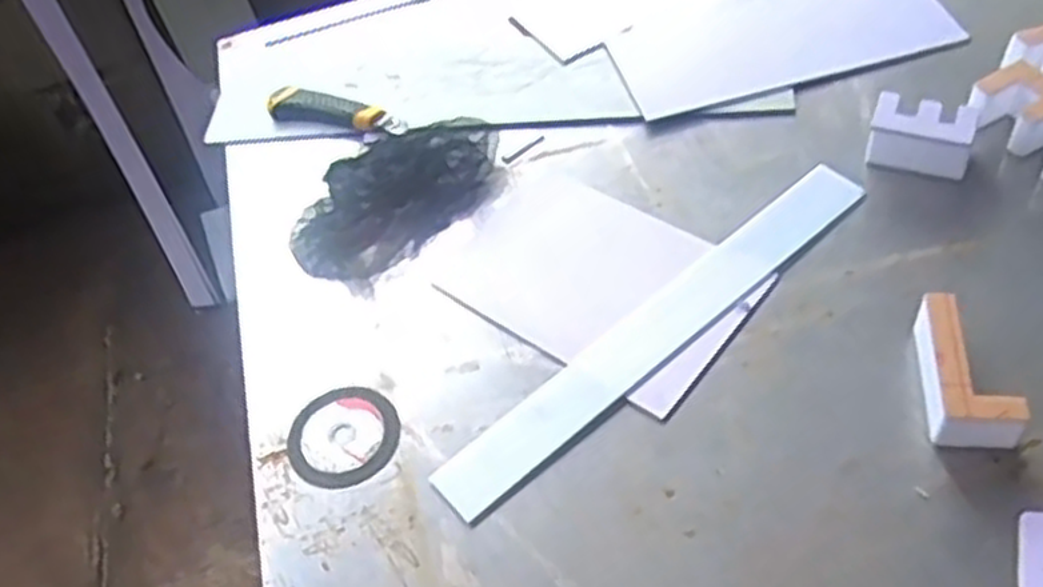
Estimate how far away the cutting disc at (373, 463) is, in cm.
74.9
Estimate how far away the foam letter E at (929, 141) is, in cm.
83.1
